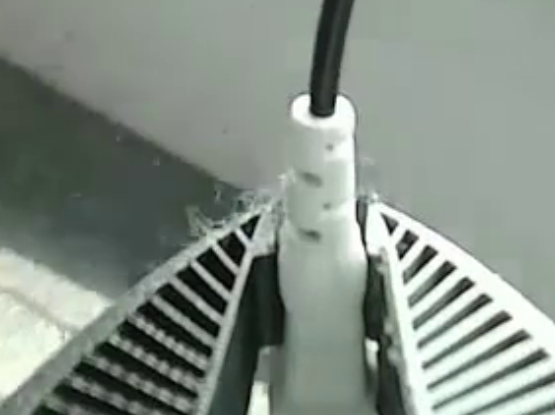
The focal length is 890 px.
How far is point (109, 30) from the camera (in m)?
0.522
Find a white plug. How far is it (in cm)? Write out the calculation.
Pixel: (319, 388)
Edge pixels: (278, 271), (367, 271)
Size in the image = 367 − 278 = 89 px
True size ≈ 1.2 cm
Distance from the camera = focal length × true size ÷ size in the image = 890 × 1.2 ÷ 89 = 12.0 cm
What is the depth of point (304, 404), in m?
0.126
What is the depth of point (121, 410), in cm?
8.9
